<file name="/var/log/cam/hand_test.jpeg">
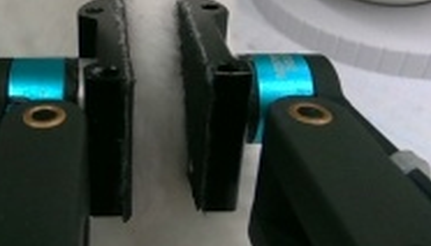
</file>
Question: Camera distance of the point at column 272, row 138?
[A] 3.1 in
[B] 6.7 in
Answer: [A] 3.1 in

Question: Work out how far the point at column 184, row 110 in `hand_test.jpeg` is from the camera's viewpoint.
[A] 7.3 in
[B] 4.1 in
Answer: [B] 4.1 in

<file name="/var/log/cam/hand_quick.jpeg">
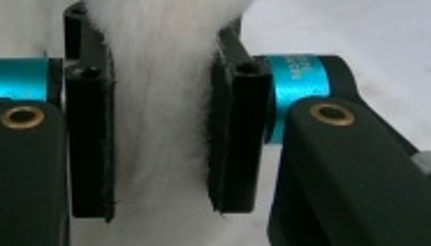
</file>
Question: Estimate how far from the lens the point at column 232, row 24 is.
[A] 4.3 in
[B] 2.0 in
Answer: [A] 4.3 in

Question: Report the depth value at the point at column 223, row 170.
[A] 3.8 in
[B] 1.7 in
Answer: [A] 3.8 in

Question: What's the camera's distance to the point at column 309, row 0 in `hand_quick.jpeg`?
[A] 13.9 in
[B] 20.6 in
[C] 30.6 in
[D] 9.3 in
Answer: [D] 9.3 in

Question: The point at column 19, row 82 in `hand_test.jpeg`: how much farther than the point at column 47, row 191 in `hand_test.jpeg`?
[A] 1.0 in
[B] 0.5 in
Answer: [A] 1.0 in

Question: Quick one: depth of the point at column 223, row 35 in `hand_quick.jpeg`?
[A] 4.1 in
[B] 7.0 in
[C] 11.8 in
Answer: [A] 4.1 in

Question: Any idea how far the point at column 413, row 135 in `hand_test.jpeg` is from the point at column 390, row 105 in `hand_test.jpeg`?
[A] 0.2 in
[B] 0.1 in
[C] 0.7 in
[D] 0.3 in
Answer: [C] 0.7 in

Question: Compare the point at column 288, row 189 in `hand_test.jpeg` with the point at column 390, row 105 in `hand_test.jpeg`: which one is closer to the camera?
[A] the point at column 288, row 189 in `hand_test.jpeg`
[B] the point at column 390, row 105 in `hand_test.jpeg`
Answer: [A] the point at column 288, row 189 in `hand_test.jpeg`

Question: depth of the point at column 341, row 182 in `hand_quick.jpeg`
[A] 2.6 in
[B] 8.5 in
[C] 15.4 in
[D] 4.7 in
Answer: [A] 2.6 in

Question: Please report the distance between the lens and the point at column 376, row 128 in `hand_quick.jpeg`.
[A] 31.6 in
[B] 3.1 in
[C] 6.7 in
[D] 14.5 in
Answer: [B] 3.1 in

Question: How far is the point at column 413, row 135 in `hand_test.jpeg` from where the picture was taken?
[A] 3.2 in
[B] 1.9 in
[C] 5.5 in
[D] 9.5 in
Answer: [D] 9.5 in

